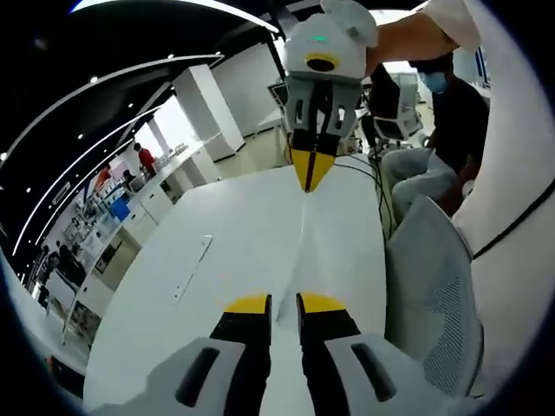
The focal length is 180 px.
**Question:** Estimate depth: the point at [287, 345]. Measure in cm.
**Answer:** 29.3

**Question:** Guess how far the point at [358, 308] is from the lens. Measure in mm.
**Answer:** 302

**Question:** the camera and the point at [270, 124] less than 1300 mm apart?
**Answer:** no

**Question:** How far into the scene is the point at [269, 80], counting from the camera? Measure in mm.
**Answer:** 3721

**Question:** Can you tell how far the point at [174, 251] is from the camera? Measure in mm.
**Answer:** 686

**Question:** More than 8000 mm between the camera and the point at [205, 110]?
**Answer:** no

